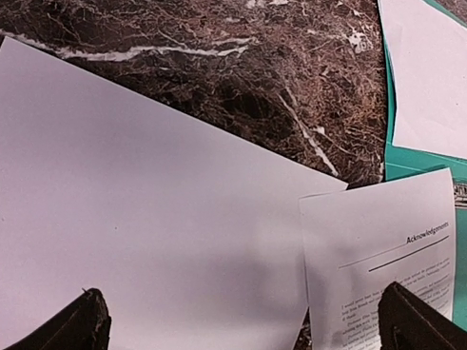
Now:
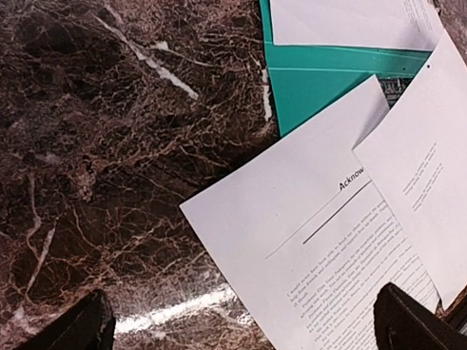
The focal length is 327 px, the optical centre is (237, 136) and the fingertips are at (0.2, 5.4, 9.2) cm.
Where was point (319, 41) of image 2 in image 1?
[421, 147]
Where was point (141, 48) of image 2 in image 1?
[306, 128]
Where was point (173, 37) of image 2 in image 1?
[329, 125]
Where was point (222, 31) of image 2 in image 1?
[360, 128]
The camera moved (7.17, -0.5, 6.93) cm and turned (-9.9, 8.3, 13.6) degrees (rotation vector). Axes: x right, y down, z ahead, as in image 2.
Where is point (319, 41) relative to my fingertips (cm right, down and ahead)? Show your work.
Match in image 1: (421, 147)
Lens distortion: too large to triangulate
Estimated depth ≈ 25.8 cm
Right of the camera ≈ 6.8 cm
Down from the camera ≈ -7.9 cm
Offset = (right, down, depth) - fingertips = (6.8, -7.9, 25.8) - (0.2, 5.4, 9.2) = (6.6, -13.3, 16.6) cm
Would closing now pinch that exact spot? no
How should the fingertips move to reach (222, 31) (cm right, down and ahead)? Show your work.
Match in image 1: (360, 128)
Lens distortion: too large to triangulate
Estimated depth ≈ 22.4 cm
Right of the camera ≈ -1.1 cm
Down from the camera ≈ -7.4 cm
Offset = (right, down, depth) - fingertips = (-1.1, -7.4, 22.4) - (0.2, 5.4, 9.2) = (-1.3, -12.8, 13.2) cm
Would closing now pinch that exact spot? no
